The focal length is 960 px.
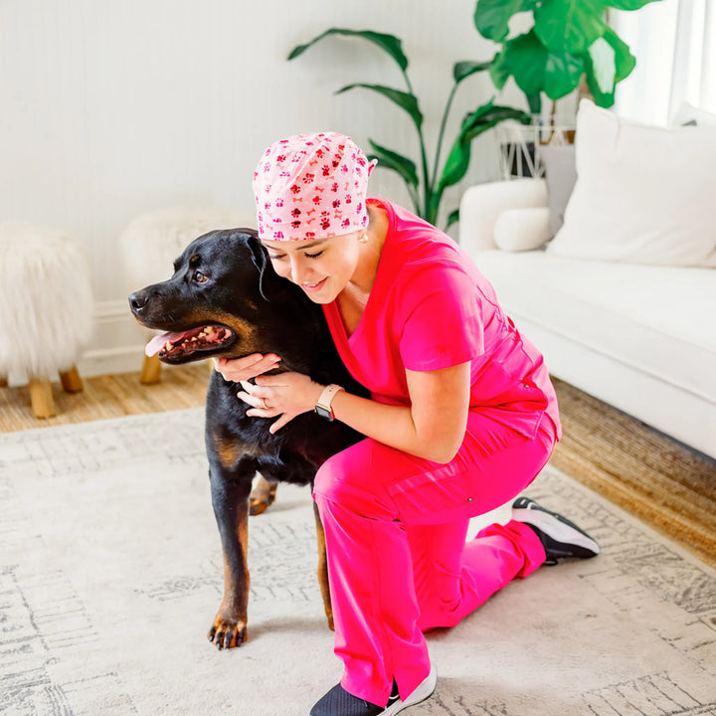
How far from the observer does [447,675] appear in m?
1.75

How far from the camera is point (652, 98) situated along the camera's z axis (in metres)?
3.82

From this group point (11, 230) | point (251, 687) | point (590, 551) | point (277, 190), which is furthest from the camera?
point (11, 230)

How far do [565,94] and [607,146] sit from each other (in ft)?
1.72

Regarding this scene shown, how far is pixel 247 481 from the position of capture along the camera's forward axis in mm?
1797

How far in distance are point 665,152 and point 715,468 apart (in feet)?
3.16

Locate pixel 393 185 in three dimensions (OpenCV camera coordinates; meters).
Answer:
(0.15, -0.72, 3.98)

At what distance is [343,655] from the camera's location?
1.63 meters

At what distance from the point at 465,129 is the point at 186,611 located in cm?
230

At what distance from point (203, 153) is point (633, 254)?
163 cm

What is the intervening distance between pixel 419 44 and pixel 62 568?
2631 mm

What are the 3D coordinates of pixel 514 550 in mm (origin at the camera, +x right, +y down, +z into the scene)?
(337, 415, 2068)

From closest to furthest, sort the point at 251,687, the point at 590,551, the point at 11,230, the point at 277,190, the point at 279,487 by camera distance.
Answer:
the point at 277,190, the point at 251,687, the point at 590,551, the point at 279,487, the point at 11,230

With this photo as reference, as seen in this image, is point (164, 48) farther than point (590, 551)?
Yes

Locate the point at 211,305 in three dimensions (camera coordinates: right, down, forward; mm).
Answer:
(-244, -87, 1596)

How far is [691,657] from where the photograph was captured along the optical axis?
1795 millimetres

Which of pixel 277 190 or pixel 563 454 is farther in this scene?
pixel 563 454

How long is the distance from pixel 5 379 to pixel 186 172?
3.26ft

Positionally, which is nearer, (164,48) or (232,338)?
(232,338)

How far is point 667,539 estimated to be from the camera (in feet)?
7.44

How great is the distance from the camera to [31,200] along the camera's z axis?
3355mm

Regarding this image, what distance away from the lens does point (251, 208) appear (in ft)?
12.1

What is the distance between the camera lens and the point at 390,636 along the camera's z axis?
5.27 ft
